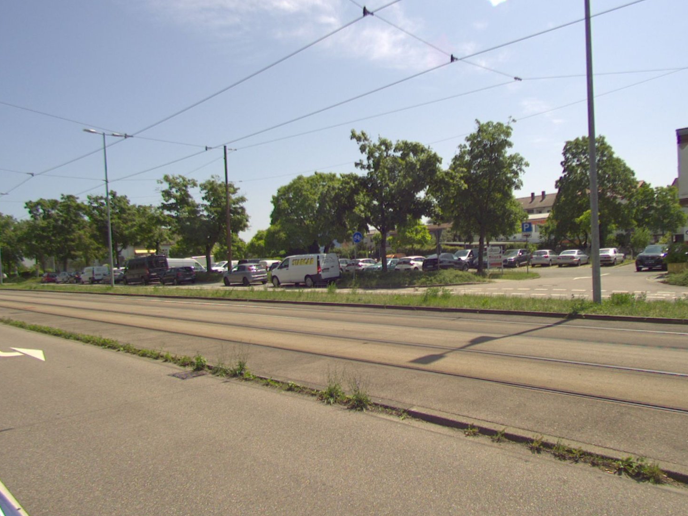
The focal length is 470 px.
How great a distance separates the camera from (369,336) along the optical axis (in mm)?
9534

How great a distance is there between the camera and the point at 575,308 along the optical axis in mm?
10365

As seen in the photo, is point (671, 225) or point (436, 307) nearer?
point (436, 307)

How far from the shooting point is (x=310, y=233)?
7043 centimetres

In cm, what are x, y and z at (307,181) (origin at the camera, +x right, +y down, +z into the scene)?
(-515, -1056, 6759)

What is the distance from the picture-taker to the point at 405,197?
26.5 meters

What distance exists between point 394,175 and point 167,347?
21.2m

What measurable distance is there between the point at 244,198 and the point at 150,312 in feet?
78.0

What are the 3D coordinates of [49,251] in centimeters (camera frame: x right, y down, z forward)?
(-4321, -94, 7143)

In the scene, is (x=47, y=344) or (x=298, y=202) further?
(x=298, y=202)

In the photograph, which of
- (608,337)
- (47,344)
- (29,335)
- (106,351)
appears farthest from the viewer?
(29,335)

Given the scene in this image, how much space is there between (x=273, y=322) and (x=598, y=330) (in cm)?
776

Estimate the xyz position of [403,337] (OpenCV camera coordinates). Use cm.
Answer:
(115, 149, 902)

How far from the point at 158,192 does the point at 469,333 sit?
126 ft

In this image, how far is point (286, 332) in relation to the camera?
422 inches

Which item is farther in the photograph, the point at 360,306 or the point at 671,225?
the point at 671,225

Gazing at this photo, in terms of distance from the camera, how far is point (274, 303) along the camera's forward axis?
56.6 ft

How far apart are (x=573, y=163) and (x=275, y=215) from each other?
3947 centimetres

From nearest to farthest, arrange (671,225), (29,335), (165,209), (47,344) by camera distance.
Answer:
(47,344), (29,335), (165,209), (671,225)

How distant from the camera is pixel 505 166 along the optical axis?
94.8ft

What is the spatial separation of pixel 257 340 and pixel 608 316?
7241 millimetres

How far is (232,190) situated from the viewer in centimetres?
4342

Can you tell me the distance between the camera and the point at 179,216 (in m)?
43.5
